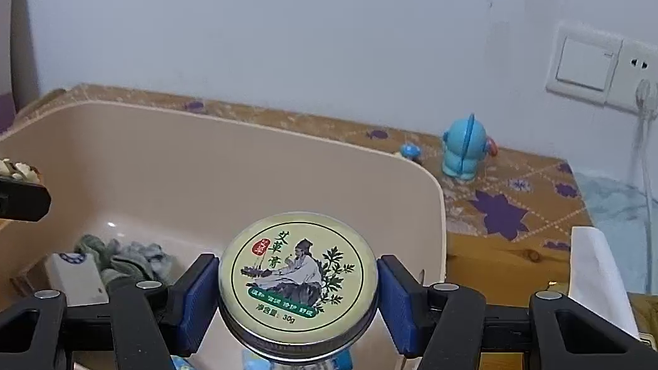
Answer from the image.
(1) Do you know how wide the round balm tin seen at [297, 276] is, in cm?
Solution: It measures about 4.3 cm.
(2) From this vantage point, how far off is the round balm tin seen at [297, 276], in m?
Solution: About 0.125 m from the camera.
